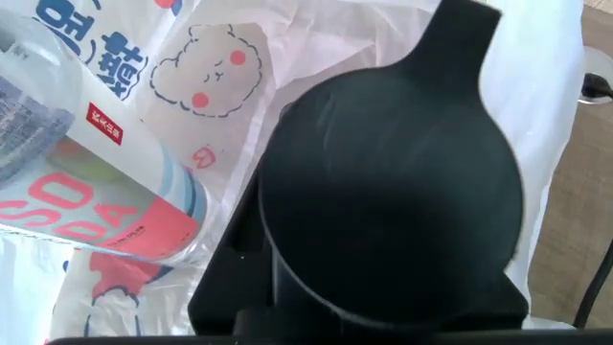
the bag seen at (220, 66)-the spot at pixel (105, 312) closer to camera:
the spot at pixel (105, 312)
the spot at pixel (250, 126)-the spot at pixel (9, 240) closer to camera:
the spot at pixel (9, 240)
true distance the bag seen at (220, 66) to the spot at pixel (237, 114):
42 mm
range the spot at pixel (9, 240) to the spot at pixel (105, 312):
70 mm
